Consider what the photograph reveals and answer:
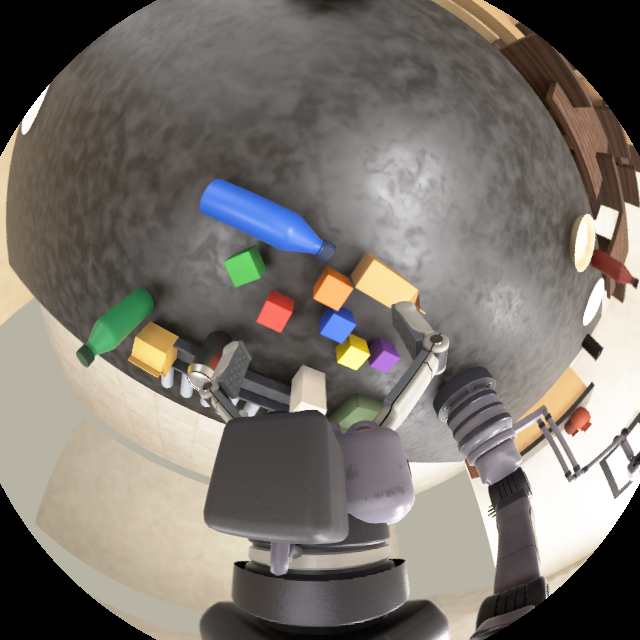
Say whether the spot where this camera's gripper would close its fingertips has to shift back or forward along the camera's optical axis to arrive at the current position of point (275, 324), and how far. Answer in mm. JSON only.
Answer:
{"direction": "forward", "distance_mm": 211}

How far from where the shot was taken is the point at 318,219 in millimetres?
298

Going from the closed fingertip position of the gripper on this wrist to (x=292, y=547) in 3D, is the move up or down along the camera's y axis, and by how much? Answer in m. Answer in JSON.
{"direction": "down", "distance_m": 0.035}

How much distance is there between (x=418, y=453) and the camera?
2.487 feet

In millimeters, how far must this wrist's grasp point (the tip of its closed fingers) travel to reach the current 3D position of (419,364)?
67

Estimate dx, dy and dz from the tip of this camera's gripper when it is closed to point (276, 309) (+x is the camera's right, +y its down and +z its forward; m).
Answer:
(-0.064, -0.023, 0.197)

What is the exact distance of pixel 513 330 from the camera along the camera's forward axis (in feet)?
1.38

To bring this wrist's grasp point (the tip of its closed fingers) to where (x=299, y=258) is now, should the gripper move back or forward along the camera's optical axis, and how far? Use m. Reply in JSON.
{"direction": "forward", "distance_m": 0.200}

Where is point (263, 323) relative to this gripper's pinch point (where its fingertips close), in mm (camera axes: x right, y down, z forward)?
(-88, -2, 209)

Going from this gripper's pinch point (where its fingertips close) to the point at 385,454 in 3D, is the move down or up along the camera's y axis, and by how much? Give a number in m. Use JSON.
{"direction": "down", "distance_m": 0.026}

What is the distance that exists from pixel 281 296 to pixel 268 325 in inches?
2.07

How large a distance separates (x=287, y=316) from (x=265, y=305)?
3.8cm

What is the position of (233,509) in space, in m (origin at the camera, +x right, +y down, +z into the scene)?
(-0.014, 0.030, 0.023)

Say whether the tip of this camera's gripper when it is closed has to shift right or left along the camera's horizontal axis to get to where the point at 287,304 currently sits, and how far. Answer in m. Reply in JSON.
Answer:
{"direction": "left", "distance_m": 0.049}

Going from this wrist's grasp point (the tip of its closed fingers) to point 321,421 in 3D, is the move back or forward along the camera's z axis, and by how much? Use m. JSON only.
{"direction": "back", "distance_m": 0.093}

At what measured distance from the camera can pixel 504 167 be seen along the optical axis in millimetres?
225

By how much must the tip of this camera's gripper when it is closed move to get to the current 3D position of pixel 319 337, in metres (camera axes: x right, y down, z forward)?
(0.001, 0.026, 0.280)

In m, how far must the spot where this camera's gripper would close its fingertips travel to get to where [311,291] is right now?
0.24

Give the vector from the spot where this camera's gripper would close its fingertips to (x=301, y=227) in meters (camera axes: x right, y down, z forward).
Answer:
(-0.022, -0.127, 0.134)

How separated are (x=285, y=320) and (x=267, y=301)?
42 mm
